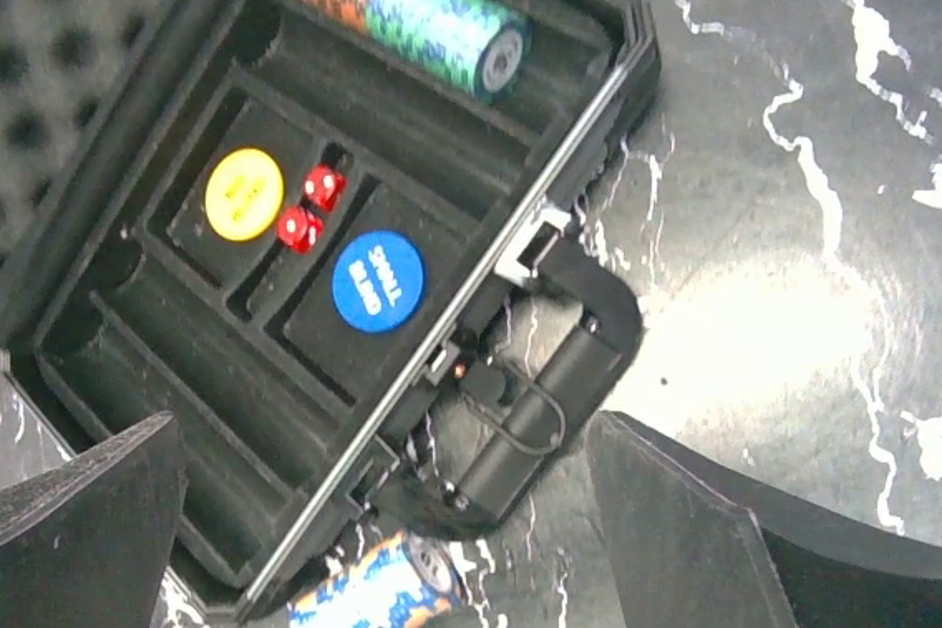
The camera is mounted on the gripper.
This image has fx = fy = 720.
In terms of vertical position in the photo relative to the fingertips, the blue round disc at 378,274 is further up.
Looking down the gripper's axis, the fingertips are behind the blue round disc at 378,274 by 165 mm.
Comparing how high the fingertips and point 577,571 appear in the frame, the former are higher.
